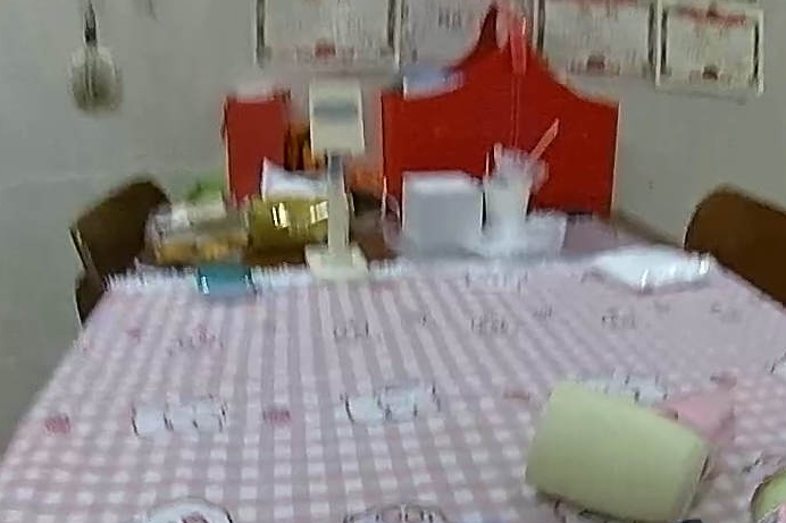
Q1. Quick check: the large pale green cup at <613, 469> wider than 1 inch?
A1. Yes.

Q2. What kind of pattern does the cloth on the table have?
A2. The cloth has a checked pattern with small printed designs.

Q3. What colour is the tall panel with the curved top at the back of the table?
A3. Bright red

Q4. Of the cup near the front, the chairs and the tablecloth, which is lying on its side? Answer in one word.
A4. Cup

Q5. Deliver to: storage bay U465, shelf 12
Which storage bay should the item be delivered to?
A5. Bay U465

